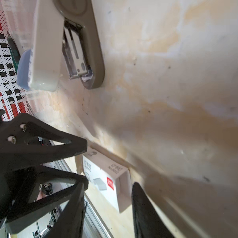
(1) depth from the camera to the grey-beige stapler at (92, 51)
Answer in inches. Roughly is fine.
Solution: approximately 4 inches
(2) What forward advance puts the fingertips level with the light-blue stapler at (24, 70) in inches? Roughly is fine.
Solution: approximately 6 inches
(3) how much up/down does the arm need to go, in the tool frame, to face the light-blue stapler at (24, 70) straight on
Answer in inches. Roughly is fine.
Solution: up 2 inches
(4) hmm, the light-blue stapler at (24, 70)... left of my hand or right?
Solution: left
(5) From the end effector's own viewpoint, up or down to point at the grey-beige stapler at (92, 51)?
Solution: up
